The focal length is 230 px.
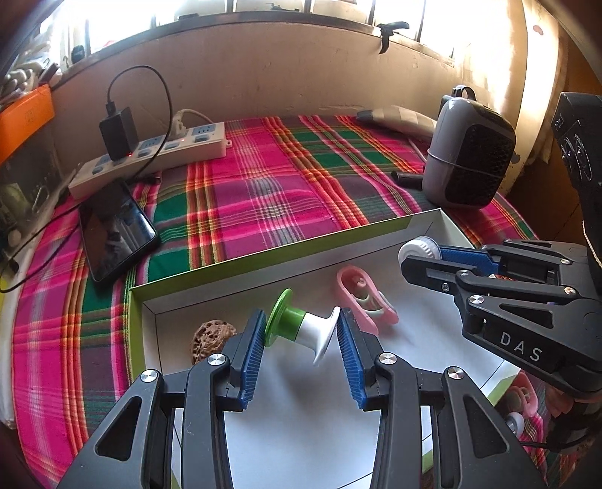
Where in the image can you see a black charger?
[118, 131]

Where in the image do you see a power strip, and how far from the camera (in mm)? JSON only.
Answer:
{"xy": [182, 155], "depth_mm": 243}

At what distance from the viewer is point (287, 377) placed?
0.121 m

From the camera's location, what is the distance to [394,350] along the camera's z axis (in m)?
0.133

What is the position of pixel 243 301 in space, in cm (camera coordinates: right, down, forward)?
(-3.7, 3.0, 14.7)

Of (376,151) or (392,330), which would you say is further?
(376,151)

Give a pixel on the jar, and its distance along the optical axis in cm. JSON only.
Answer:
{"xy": [420, 249], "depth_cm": 13.4}

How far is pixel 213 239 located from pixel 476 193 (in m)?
0.285

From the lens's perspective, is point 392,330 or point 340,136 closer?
point 392,330

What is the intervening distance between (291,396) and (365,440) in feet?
0.171

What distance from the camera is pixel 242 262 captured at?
5.14 inches

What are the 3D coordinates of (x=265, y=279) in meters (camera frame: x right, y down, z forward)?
(-0.023, 0.016, 0.151)

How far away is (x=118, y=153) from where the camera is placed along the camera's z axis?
0.219 meters

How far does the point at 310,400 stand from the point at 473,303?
0.098 m

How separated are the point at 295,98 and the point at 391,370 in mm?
470

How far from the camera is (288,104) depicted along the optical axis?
386 mm

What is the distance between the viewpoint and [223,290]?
0.142 m

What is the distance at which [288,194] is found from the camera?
21.7 centimetres

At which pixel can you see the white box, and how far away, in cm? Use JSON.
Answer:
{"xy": [263, 259], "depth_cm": 13.5}

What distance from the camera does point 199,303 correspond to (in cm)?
14.3

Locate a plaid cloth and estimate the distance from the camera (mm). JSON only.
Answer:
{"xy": [263, 180], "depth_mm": 233}

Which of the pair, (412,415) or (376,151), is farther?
(376,151)

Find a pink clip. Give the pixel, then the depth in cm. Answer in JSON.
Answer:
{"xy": [367, 298], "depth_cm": 14.1}
